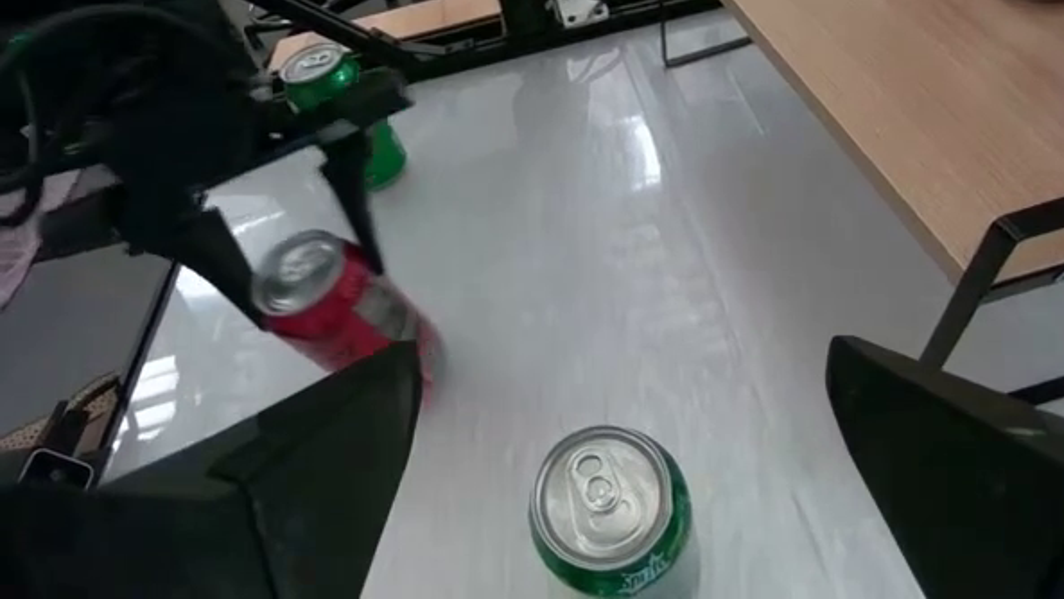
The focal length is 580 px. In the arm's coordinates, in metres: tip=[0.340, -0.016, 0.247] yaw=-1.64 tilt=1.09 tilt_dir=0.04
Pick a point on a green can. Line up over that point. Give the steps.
Green can: at (612, 497)
Going straight down, the gripper lands at: (676, 574)
Offset right in the picture ≈ -0.021 m
Offset up in the picture ≈ 0.025 m
Picture right, in the arm's axes = (cos(yaw), sin(yaw)) = (cos(-1.64), sin(-1.64)) = (-0.069, -0.998)
Picture up, in the arm's axes = (-sin(yaw), cos(yaw)) = (0.998, -0.069)
Move = offset right · picture right + offset up · picture up = -0.021 · (-0.069, -0.998) + 0.025 · (0.998, -0.069) = (0.026, 0.019) m
Target = tip + move = (0.340, -0.016) + (0.026, 0.019) = (0.366, 0.003) m
Length of the move = √(0.026² + 0.019²) = 0.032 m
Lined up to begin with (within 0.02 m)? 0.032 ≥ 0.02, so no
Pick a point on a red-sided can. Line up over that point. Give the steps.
Red-sided can: at (336, 309)
Going straight down, the gripper lands at: (676, 574)
Offset right in the picture ≈ -0.158 m
Offset up in the picture ≈ 0.126 m
Picture right, in the arm's axes = (cos(yaw), sin(yaw)) = (cos(-1.64), sin(-1.64)) = (-0.069, -0.998)
Picture up, in the arm's axes = (-sin(yaw), cos(yaw)) = (0.998, -0.069)
Move = offset right · picture right + offset up · picture up = -0.158 · (-0.069, -0.998) + 0.126 · (0.998, -0.069) = (0.137, 0.149) m
Target = tip + move = (0.340, -0.016) + (0.137, 0.149) = (0.477, 0.133) m
Length of the move = √(0.137² + 0.149²) = 0.202 m
Lined up to begin with (within 0.02 m)? 0.202 ≥ 0.02, so no
